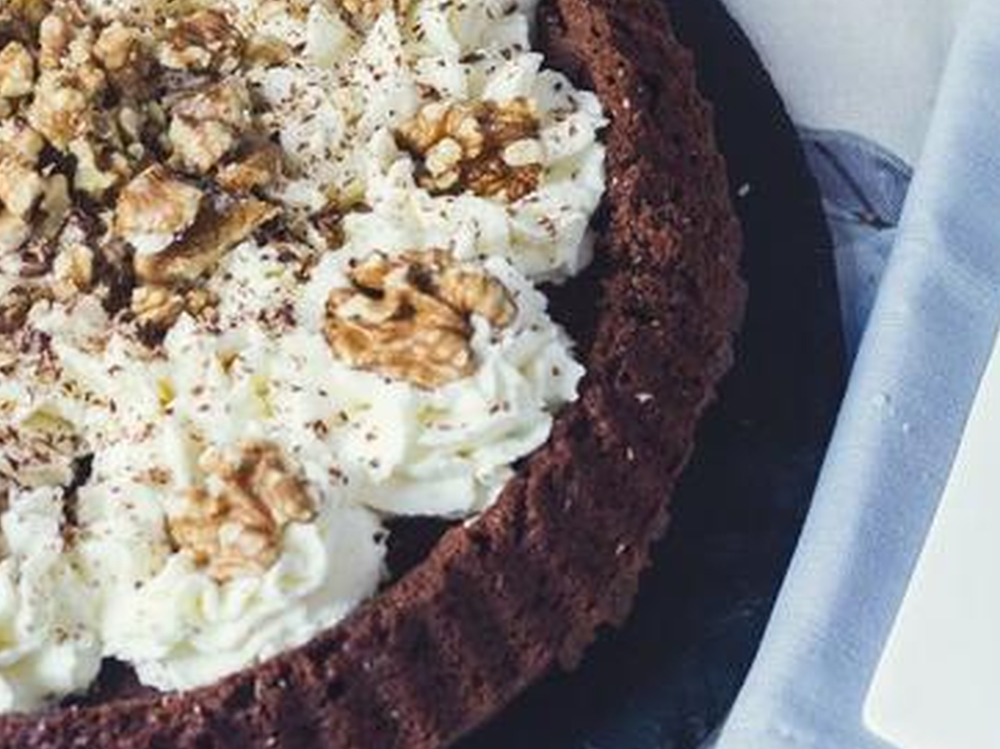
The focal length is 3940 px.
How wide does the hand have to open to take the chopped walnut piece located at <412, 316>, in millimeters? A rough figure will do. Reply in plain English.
roughly 23 mm
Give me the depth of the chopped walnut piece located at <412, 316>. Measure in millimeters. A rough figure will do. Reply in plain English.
Roughly 652 mm from the viewpoint.
